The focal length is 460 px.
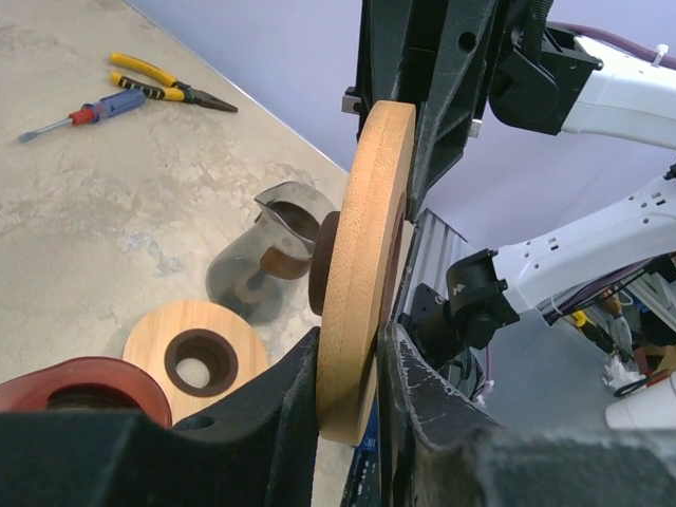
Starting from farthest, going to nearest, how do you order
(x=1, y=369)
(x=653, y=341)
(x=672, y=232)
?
(x=653, y=341), (x=672, y=232), (x=1, y=369)

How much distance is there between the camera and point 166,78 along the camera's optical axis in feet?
2.00

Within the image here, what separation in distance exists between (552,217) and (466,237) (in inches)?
6.11

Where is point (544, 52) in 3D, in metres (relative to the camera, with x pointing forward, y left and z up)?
(0.286, -0.136, 0.132)

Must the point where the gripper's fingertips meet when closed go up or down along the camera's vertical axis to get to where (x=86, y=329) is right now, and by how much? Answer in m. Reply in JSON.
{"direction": "down", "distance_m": 0.035}

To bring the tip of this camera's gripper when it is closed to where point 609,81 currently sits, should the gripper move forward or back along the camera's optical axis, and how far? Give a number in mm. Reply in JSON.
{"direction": "forward", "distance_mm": 152}

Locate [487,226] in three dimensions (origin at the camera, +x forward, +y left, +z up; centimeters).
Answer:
(79.5, -27.0, 4.8)

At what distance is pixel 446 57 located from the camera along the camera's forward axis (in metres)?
0.19

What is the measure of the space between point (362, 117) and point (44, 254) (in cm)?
31.6

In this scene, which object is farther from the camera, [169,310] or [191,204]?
[191,204]

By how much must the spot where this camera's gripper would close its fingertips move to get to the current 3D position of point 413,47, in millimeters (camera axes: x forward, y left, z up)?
(51, -27, 117)

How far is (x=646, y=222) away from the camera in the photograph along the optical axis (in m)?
0.40

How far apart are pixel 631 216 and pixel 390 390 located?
16.64 inches

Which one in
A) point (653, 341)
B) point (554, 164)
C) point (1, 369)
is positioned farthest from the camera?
point (653, 341)

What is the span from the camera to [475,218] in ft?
2.60

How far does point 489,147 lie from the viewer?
2.314 ft

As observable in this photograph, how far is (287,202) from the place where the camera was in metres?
0.41

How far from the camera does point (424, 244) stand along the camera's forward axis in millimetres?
743

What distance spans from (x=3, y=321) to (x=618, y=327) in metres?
1.08

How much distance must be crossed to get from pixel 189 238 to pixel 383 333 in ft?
1.32

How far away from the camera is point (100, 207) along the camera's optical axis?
457 mm

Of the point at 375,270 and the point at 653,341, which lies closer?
the point at 375,270

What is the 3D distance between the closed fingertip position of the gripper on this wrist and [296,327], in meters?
0.36

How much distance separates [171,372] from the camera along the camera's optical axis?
14.51 inches

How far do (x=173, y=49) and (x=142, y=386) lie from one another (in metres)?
0.58

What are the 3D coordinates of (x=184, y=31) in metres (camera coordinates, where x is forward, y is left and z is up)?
(0.748, 0.242, 0.354)

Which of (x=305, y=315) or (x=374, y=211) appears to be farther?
(x=305, y=315)
